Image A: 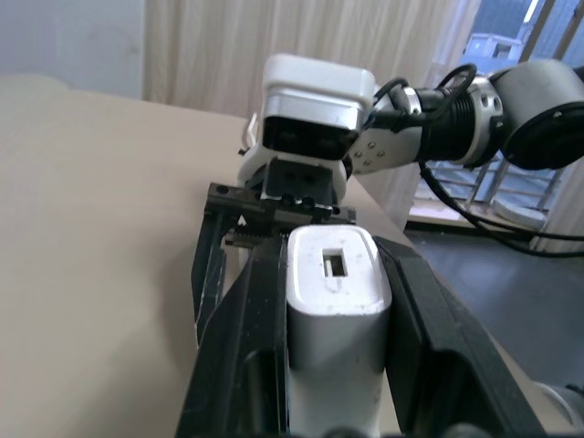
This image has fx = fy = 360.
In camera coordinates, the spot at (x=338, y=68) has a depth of 14 centimetres.
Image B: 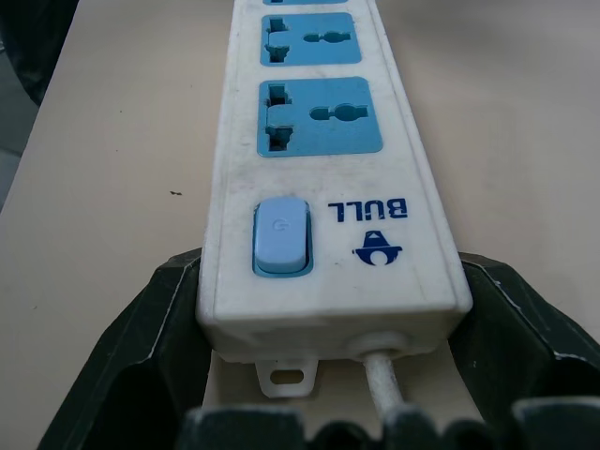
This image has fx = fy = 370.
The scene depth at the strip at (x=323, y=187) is 8 centimetres.
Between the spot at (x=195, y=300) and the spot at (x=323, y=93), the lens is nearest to the spot at (x=195, y=300).
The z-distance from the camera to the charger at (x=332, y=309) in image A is 7 centimetres.
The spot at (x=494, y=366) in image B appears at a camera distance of 7 centimetres.
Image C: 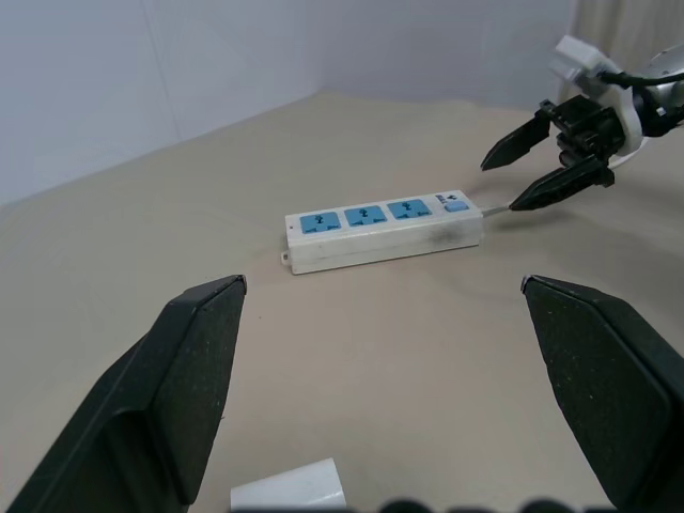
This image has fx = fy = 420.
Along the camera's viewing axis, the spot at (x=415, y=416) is 24 centimetres out.
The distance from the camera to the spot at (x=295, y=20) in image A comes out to 126 centimetres.
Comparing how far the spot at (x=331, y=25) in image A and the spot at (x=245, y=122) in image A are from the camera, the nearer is the spot at (x=245, y=122) in image A.
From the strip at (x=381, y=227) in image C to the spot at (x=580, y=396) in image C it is 29 centimetres.
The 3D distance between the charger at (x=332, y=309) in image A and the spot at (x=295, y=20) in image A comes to 139 centimetres.
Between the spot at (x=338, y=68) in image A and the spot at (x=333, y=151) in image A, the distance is 4 centimetres.
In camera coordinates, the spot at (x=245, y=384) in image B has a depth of 9 centimetres.
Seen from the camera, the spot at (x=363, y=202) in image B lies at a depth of 8 centimetres.
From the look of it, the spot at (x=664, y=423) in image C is 6 centimetres from the camera.
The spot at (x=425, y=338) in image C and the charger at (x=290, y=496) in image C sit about 14 centimetres from each other.
